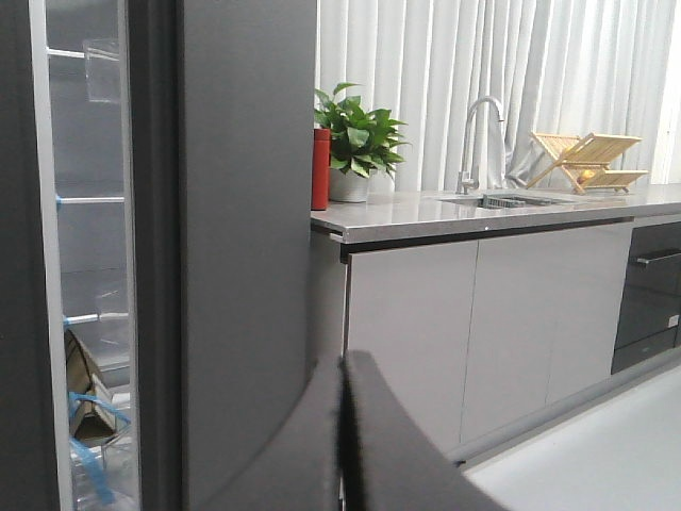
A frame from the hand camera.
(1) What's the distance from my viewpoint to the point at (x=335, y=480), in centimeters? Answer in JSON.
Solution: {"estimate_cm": 6.8}
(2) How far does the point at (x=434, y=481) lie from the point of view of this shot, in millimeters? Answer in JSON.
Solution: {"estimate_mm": 68}
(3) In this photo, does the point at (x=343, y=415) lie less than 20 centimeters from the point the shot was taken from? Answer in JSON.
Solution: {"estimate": true}
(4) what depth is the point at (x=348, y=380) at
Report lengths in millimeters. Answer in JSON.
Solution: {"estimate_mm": 98}
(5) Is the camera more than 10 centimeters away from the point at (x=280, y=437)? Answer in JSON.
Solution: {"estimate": false}
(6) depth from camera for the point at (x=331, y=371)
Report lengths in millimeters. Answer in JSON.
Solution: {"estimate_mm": 103}
